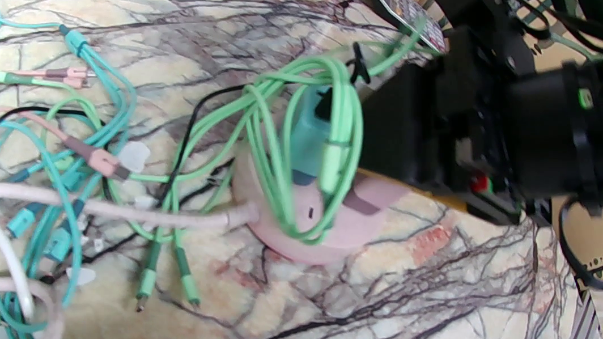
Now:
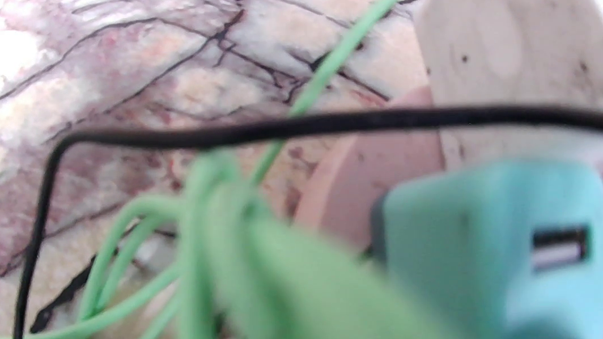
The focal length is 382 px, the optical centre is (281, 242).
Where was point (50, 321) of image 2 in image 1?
[220, 172]
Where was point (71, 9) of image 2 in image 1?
[210, 54]
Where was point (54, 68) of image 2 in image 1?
[210, 80]
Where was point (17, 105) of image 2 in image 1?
[195, 90]
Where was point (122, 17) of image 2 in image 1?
[237, 66]
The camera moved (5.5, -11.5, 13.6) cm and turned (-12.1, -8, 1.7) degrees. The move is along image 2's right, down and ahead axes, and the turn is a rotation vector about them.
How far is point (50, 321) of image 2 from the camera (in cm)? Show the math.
In image 1: (220, 172)
Lens distortion: too large to triangulate
Depth by eye ≈ 8.8 cm
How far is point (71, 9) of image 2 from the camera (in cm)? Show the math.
In image 1: (210, 54)
Lens distortion: too large to triangulate
Depth by eye ≈ 10.7 cm
